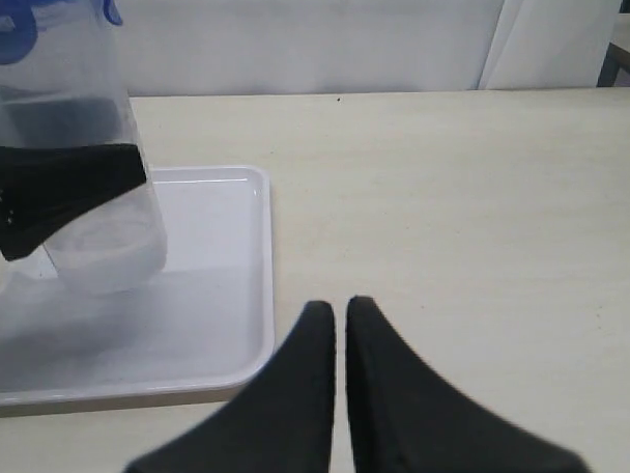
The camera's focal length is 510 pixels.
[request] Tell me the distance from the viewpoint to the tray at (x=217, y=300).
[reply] 0.388 m
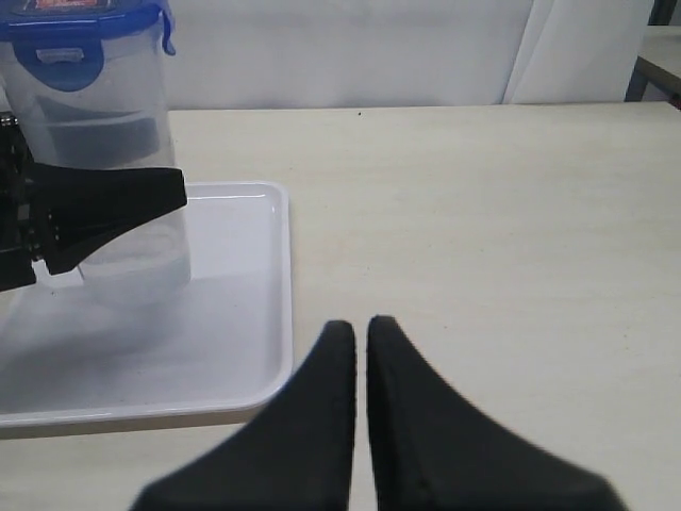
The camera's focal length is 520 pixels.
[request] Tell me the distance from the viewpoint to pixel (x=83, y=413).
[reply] 0.308 m
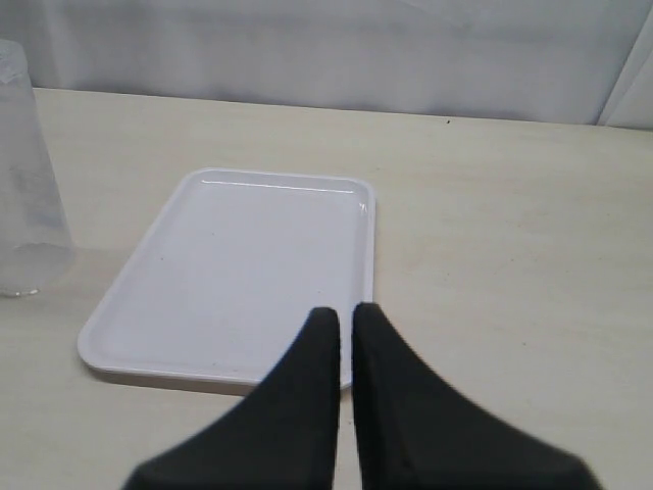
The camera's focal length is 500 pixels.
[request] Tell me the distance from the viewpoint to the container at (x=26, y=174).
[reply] 0.349 m
